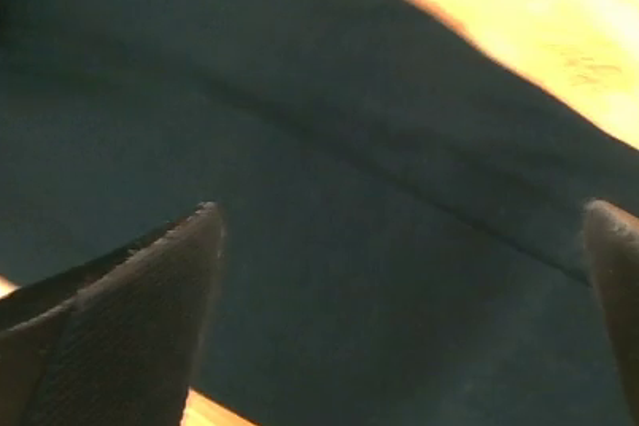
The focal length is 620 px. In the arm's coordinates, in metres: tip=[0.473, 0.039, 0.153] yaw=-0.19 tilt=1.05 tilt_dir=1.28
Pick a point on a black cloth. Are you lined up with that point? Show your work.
Black cloth: at (131, 51)
Where the gripper would land if it went straight down: (352, 240)
Offset right in the image ≈ -0.099 m
Offset up in the image ≈ 0.082 m
Image right, in the arm's axes = (cos(yaw), sin(yaw)) = (cos(-0.19), sin(-0.19)) = (0.982, -0.189)
Image up, in the arm's axes = (-sin(yaw), cos(yaw)) = (0.189, 0.982)
Move = offset right × image right + offset up × image up = -0.099 × (0.982, -0.189) + 0.082 × (0.189, 0.982) = (-0.082, 0.099) m
Target = tip + move = (0.473, 0.039) + (-0.082, 0.099) = (0.391, 0.138) m
Distance to move = √((-0.082)² + 0.099²) = 0.129 m
Lined up (within 0.02 m)? 0.129 ≥ 0.02, so no
